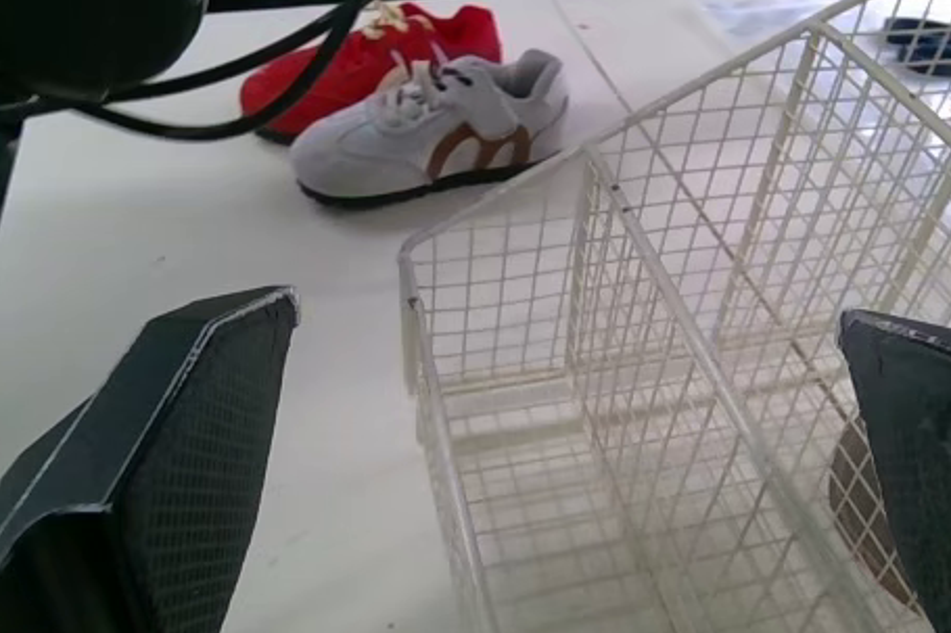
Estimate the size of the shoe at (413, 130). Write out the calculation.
True size ≈ 16.8 cm
Edges: (291, 156), (568, 99)
Size in pixels = √((568 − 291)² + (156 − 99)²) = 283 px
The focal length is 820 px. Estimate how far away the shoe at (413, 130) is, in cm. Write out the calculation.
Depth = focal length × true size / size in pixels = 820 × 16.8 / 283 = 48.7 cm
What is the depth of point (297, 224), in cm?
43.5
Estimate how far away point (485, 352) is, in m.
0.357
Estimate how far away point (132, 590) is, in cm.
6.1
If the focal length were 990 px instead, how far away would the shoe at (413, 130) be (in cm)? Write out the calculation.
Depth = focal length × true size / size in pixels = 990 × 16.8 / 283 = 58.8 cm
